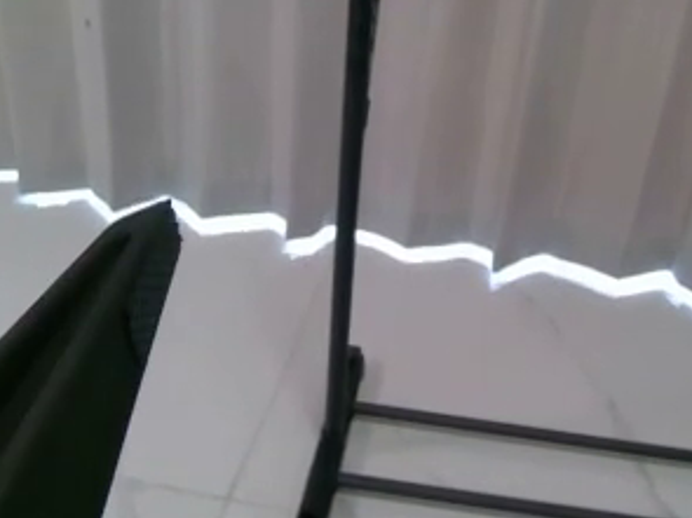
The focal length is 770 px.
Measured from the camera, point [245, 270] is 1.45 metres away.
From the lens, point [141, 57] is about 1.52 metres away.
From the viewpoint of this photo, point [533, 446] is 1.09 metres away.
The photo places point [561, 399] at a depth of 1.19 metres.
